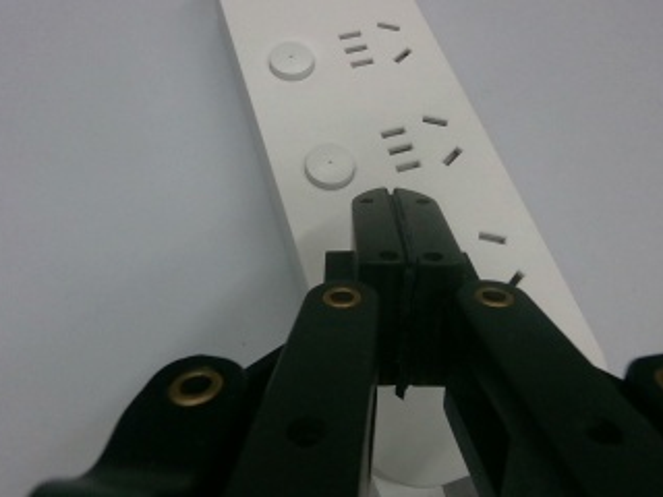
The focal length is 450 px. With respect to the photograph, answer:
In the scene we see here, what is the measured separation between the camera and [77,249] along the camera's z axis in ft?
0.510

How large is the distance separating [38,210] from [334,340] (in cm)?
14.2

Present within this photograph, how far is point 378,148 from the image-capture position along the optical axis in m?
0.138

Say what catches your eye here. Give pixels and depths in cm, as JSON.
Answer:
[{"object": "power strip", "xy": [376, 133], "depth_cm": 14.1}]

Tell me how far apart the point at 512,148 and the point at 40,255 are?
0.175m

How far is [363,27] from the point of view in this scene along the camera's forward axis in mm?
158

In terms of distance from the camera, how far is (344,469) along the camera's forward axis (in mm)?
47

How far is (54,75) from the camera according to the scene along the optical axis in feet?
0.607

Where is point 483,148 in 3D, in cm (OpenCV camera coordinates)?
(4.8, -3.2, 14.0)

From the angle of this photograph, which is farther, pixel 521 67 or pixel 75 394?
pixel 521 67

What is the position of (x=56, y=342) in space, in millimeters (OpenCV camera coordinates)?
(-84, 29, 143)

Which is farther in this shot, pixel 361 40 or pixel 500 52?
pixel 500 52

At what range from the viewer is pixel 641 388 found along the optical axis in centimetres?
5.8

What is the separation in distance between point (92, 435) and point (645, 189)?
0.689 feet

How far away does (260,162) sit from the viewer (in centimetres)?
16.1

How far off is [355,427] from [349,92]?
119 mm

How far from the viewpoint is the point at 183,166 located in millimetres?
169
